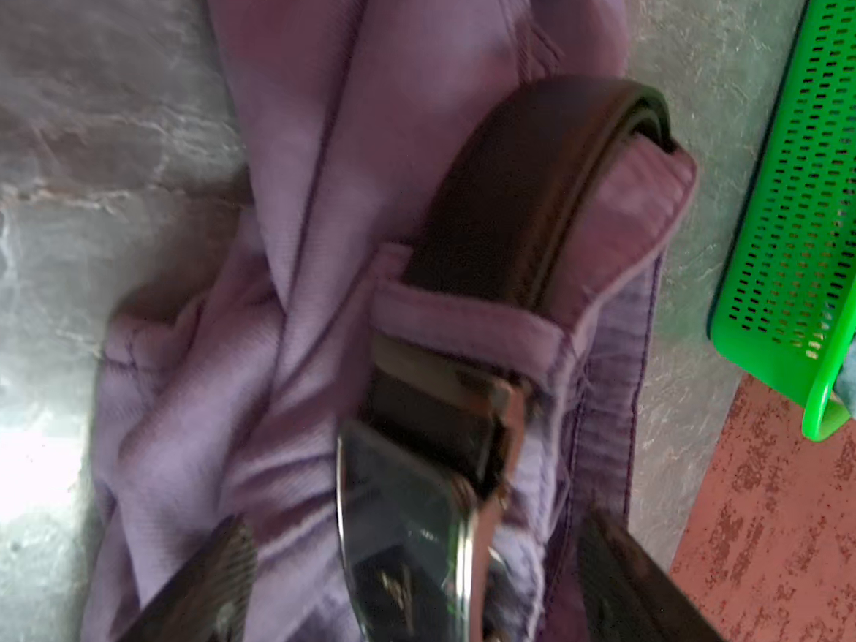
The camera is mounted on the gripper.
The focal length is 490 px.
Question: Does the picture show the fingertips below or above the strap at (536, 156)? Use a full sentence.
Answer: In the picture, the fingertips are below the strap at (536, 156).

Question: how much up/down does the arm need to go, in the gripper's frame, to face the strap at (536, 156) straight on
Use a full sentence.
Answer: Measured in the wrist cam image, the strap at (536, 156)'s vertical distance from the end effector's aim line is 5 centimetres up.

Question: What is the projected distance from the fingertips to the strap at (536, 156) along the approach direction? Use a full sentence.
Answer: Measured along the approach axis, the fingertips are short of the strap at (536, 156) by 6 centimetres.

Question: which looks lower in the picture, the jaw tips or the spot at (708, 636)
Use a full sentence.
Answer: In the picture, the spot at (708, 636) appears lower than the jaw tips.

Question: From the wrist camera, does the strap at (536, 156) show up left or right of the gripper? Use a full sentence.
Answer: The strap at (536, 156) is positioned to the gripper's right.

